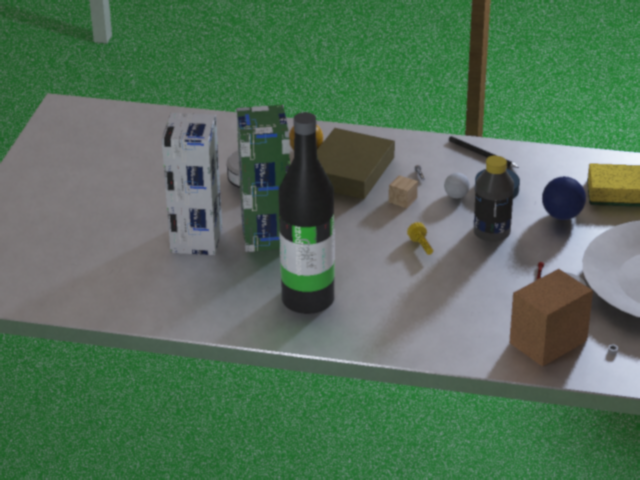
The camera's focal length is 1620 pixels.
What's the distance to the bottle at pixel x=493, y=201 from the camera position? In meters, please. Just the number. 2.39
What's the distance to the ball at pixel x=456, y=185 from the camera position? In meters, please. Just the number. 2.50
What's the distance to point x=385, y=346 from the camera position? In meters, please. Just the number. 2.23
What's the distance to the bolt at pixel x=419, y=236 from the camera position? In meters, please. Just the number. 2.41
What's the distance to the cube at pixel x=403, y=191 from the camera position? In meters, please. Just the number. 2.49
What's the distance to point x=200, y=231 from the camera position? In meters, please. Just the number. 2.39
